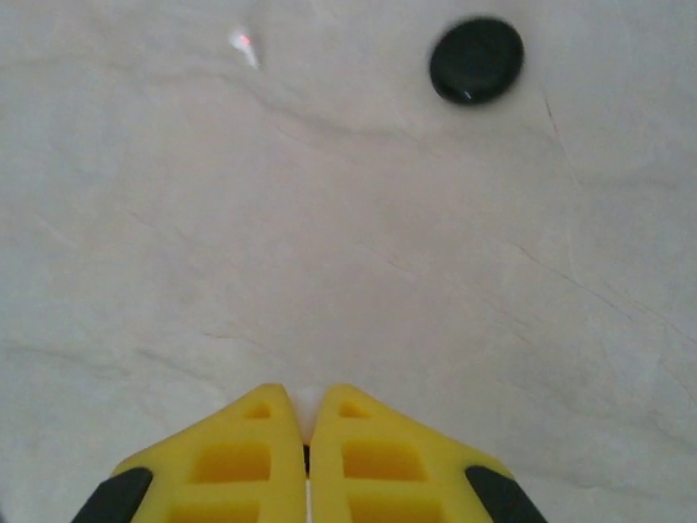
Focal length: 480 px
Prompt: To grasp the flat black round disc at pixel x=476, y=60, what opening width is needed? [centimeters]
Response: Roughly 4.7 cm

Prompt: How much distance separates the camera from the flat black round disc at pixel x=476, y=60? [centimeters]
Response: Roughly 25.3 cm

